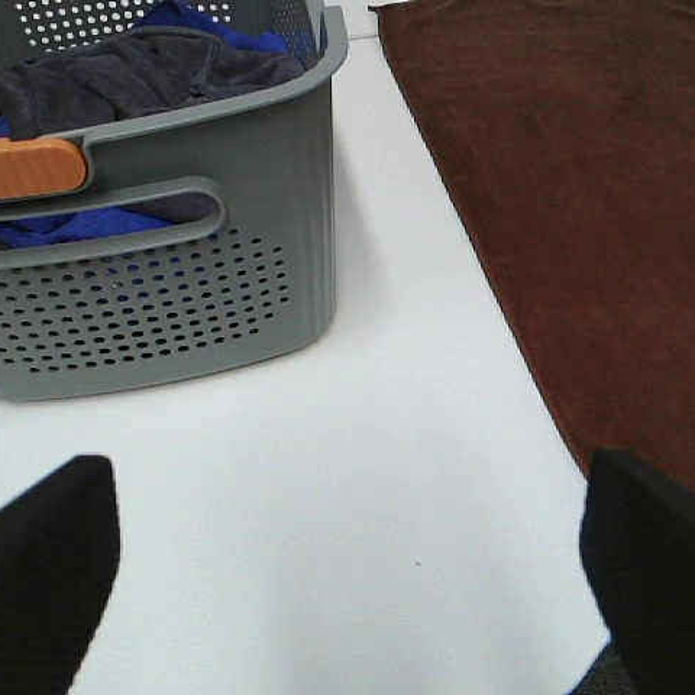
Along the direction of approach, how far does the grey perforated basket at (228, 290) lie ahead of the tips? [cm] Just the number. 26.5
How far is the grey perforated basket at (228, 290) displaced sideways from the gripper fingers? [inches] left by 2.4
